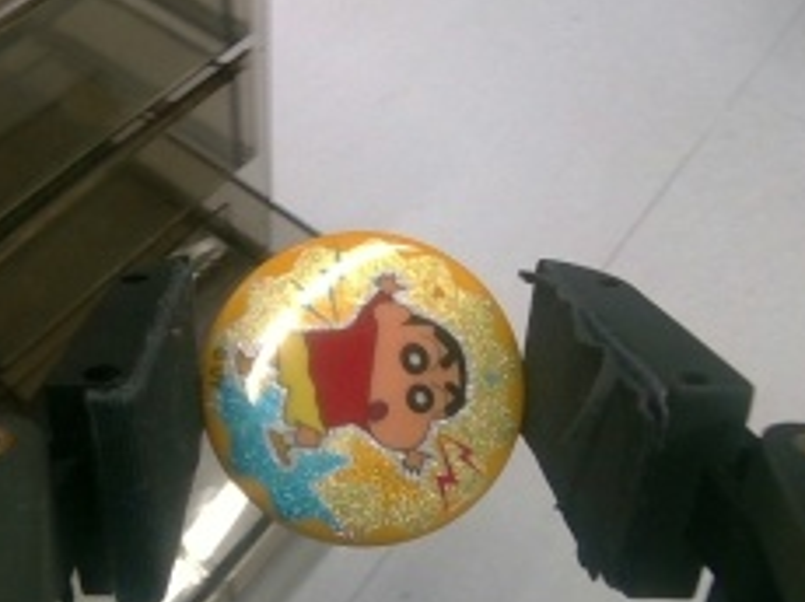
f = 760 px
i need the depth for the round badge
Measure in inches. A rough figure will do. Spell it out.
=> Four inches
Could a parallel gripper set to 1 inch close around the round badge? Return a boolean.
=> False
